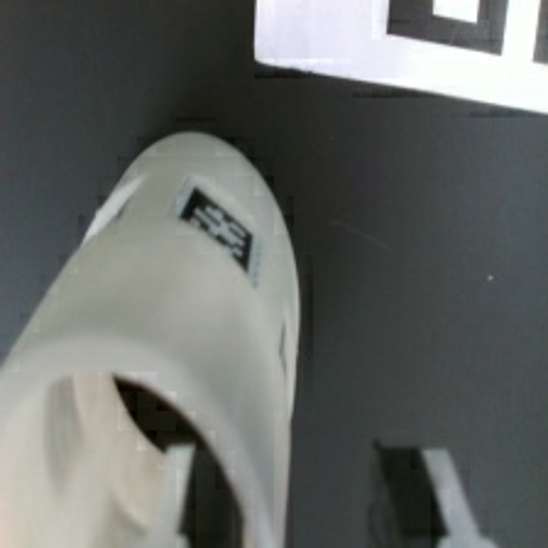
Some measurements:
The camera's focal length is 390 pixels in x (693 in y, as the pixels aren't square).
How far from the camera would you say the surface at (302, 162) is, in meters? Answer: 0.163 m.
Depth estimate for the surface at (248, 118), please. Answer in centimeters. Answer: 16.0 cm.
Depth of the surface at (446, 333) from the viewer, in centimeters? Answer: 17.6 cm.
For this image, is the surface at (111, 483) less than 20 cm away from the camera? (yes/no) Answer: Yes.
